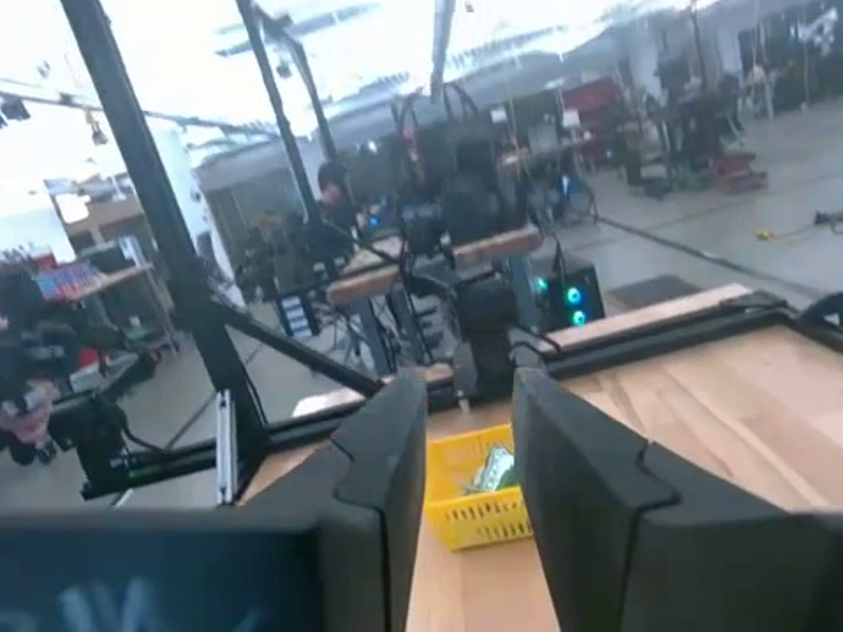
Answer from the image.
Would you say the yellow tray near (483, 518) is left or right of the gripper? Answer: Right
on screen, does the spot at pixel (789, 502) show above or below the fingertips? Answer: Below
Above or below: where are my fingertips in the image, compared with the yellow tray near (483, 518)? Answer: Above
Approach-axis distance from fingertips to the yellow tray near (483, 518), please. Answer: 11.3 inches
